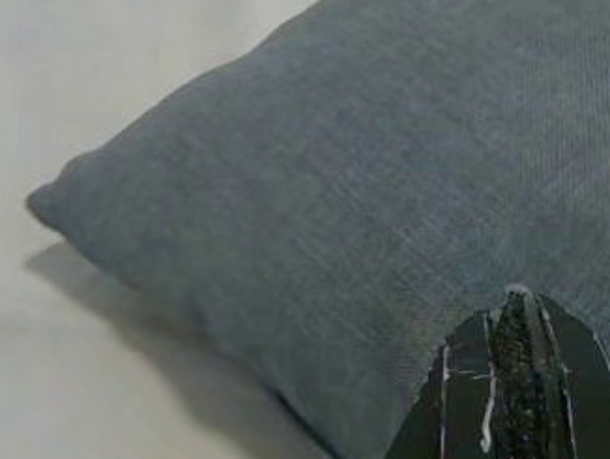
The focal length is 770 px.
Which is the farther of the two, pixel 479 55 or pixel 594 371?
pixel 479 55

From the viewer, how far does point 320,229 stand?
0.187 metres

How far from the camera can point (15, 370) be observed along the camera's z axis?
292 mm

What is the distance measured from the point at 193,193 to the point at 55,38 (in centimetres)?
25.9

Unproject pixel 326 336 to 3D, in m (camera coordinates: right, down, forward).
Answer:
(0.005, 0.025, 0.179)

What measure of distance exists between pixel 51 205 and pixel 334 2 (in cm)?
13.1

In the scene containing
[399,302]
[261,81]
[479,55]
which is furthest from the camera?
[261,81]

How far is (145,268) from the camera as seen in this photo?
0.240 metres

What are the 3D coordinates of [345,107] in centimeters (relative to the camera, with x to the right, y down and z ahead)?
(1.1, -3.2, 20.3)

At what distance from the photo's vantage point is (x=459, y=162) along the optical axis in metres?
0.175

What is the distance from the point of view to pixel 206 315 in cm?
21.8

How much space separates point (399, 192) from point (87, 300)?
17.0cm

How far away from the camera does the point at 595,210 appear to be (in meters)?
0.154

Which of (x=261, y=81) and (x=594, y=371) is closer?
(x=594, y=371)

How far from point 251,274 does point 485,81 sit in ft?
0.254

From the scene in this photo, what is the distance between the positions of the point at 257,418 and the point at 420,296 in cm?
11.8

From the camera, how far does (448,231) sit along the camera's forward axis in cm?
16.6

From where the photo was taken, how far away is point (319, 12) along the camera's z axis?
248mm

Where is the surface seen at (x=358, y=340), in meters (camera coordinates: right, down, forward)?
(0.012, 0.025, 0.172)

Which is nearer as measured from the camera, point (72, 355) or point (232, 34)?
point (72, 355)

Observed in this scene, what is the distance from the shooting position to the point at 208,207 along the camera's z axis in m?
0.218

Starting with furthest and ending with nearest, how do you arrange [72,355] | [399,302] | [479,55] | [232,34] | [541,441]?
[232,34] → [72,355] → [479,55] → [399,302] → [541,441]
